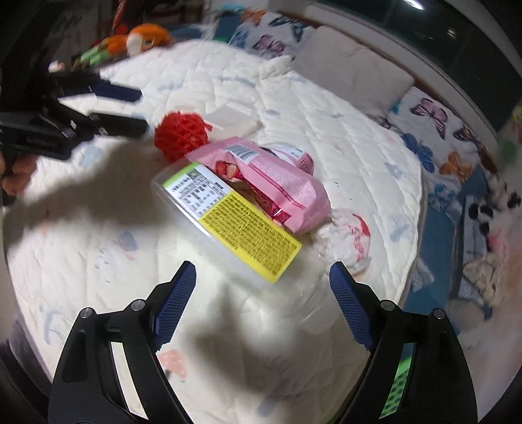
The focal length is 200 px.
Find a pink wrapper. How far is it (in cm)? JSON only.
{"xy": [289, 195], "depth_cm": 14.8}
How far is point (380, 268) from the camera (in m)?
0.189
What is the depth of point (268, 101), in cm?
30.4
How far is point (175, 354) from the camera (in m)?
0.116
